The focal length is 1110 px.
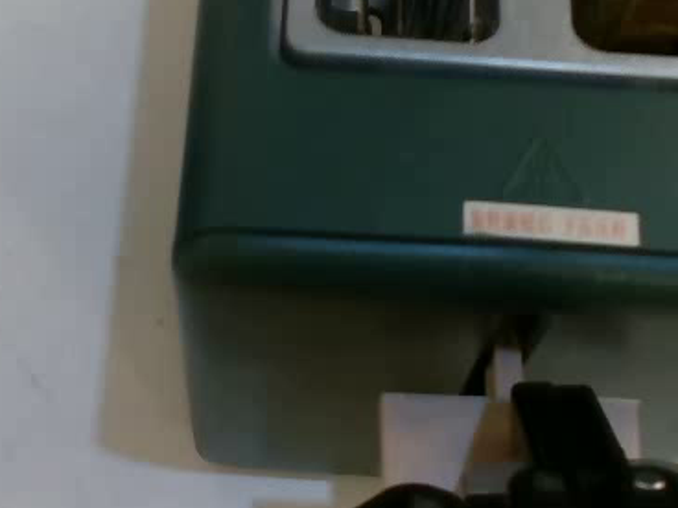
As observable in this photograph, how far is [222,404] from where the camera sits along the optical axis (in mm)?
257

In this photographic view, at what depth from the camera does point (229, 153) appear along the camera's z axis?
193mm

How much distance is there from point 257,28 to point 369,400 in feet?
0.29

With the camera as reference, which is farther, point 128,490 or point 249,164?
point 128,490

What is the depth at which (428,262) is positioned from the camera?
188 millimetres

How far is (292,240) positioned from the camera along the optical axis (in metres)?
0.19

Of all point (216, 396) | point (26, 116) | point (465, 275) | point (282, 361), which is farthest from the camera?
point (26, 116)

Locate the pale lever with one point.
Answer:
(507,438)

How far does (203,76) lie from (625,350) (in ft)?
0.31

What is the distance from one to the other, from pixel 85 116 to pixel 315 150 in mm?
196

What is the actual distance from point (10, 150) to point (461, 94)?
20.9cm

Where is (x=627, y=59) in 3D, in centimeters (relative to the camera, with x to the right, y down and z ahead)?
(5.2, -3.5, 20.3)

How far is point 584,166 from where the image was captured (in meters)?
0.20

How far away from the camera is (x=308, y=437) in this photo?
0.28 meters

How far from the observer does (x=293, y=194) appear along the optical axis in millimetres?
190

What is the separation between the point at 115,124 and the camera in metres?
0.37

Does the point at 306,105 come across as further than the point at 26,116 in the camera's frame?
No

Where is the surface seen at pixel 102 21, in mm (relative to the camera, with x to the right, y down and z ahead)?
(-81, -80, 385)
